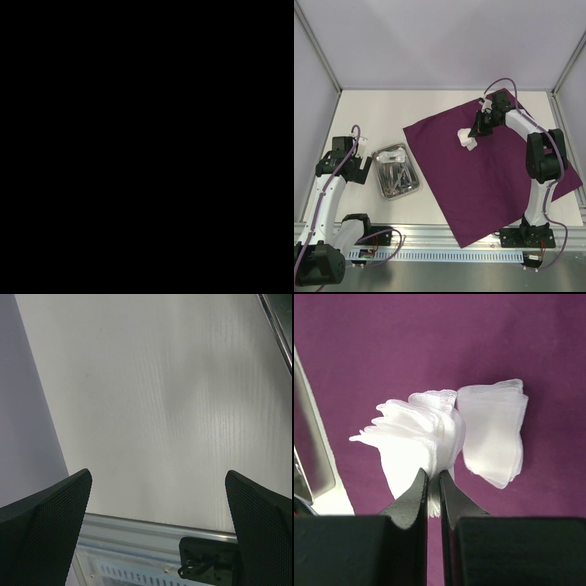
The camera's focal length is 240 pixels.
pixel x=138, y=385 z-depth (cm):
25.9
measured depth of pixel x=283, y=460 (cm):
22.6
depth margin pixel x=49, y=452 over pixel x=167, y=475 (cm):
7.1
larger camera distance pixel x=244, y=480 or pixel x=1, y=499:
pixel x=1, y=499
